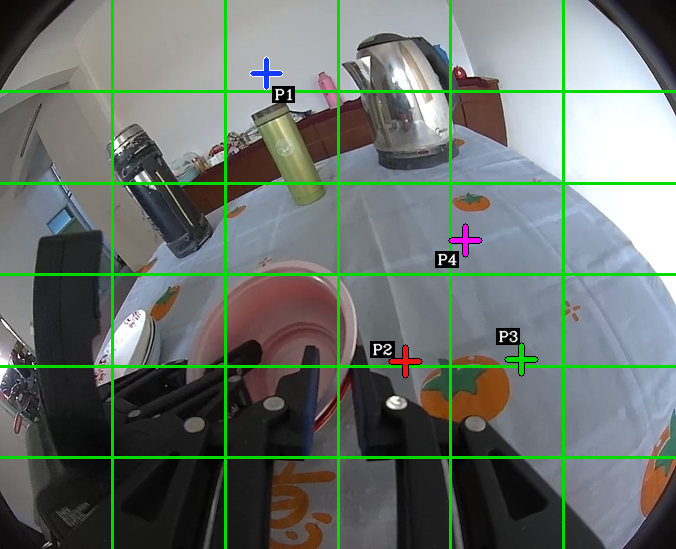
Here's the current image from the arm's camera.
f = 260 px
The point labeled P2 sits 183 mm from the camera.
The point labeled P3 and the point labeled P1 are 2621 mm apart.
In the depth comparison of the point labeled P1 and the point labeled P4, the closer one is the point labeled P4.
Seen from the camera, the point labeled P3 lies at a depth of 143 mm.
